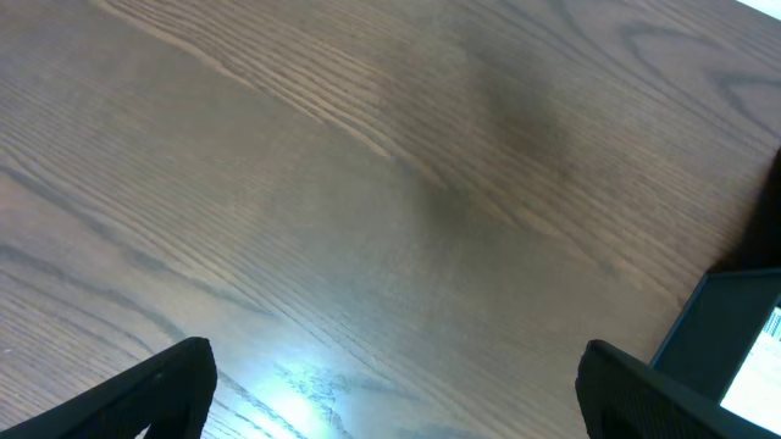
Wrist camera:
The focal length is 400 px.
the box at <732, 329> left/right of gripper:
Right.
the box at <732, 329> depth (from camera):
0.307 m.
